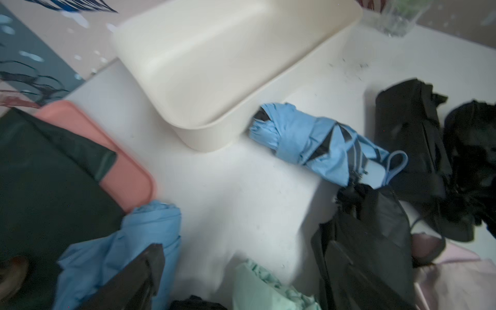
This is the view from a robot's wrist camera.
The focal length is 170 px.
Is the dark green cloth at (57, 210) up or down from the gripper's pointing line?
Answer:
Down
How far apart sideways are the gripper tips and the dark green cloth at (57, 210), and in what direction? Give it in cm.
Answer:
24.0 centimetres left
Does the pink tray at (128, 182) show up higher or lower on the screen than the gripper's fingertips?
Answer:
Higher
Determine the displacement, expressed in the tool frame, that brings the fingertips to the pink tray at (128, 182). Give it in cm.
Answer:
16.3 centimetres left / 5.8 centimetres down / 13.7 centimetres forward
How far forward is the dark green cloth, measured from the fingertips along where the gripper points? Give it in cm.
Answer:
Approximately 10.5 centimetres
